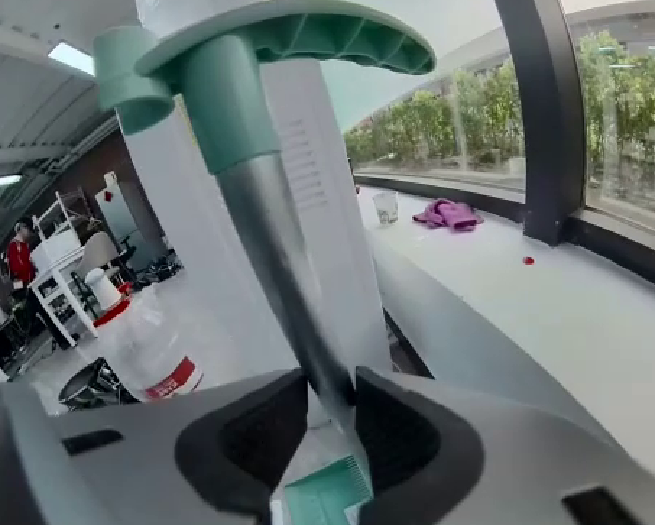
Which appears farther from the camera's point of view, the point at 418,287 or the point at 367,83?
the point at 367,83

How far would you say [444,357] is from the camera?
0.392m

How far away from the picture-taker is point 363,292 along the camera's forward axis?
1.192ft

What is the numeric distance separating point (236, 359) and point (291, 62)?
867 millimetres

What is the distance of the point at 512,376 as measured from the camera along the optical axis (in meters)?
0.208

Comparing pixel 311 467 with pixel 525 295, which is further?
pixel 311 467

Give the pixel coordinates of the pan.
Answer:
(327,518)

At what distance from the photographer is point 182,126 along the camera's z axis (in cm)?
21.2

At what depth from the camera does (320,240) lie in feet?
1.019

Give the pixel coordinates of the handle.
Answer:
(247, 142)

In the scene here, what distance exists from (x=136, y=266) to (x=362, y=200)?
3.381 metres

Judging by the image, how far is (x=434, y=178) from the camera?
0.742 m

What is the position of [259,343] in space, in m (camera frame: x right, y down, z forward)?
(-0.118, 0.140, 0.356)

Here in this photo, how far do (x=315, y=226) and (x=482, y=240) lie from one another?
0.354 metres

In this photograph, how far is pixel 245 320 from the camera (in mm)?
334

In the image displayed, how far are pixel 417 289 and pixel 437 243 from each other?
4.49 inches

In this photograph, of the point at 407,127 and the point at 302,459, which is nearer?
the point at 302,459

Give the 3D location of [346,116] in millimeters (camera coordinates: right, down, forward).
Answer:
(116, -937, 1249)

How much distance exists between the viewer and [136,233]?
8.199ft
